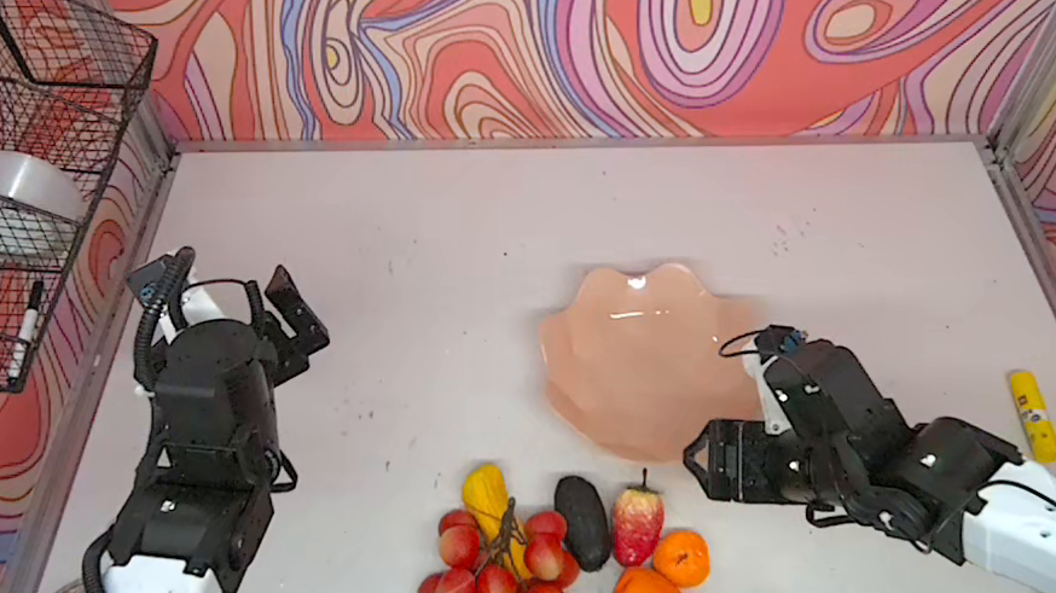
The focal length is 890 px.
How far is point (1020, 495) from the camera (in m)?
0.541
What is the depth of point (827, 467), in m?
0.658
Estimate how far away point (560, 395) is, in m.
0.946
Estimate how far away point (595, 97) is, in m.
1.234
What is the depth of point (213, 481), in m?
0.596
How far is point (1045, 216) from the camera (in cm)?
121.6
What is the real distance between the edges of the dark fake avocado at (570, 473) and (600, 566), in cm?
9.0
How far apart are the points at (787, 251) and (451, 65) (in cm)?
50.4
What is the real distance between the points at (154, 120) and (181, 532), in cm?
81.4
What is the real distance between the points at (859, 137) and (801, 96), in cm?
12.9
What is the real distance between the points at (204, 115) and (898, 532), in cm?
103.4
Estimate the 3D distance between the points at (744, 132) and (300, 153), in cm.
64.0
